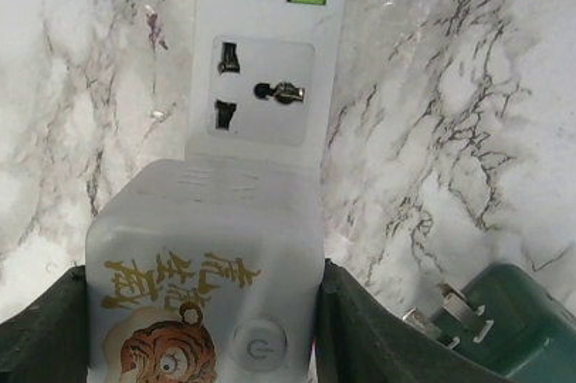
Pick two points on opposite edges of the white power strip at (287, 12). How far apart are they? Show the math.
Physical size ≈ 4.8 cm
Edge pixels: (197, 2), (342, 18)
Size in the image = √((342 - 197)² + (18 - 2)²) = 146 px
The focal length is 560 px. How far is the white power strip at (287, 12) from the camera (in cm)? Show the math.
Distance from the camera = focal length · physical size / size in the image = 560 · 4.8 / 146 = 18.4 cm
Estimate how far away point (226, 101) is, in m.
0.192
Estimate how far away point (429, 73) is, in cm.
20.7
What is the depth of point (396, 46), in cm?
20.6
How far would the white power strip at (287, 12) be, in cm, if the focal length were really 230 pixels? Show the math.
Distance from the camera = focal length · physical size / size in the image = 230 · 4.8 / 146 = 7.6 cm
